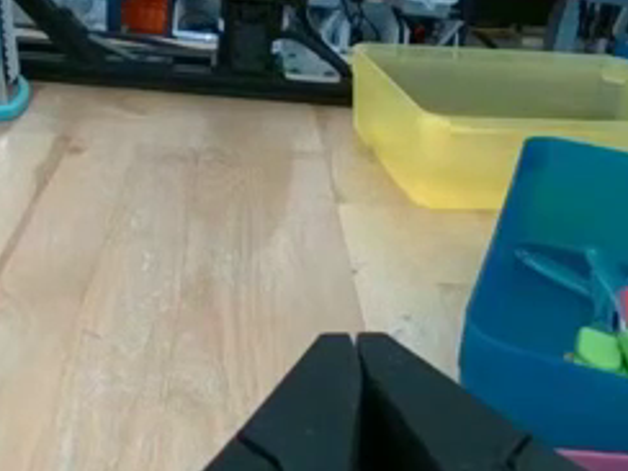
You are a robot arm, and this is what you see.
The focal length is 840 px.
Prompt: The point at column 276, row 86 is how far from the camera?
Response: 74.7cm

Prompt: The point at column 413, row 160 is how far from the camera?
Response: 57.7cm

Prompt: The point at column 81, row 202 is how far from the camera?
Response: 52.5cm

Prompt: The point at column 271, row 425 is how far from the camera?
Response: 7.7cm

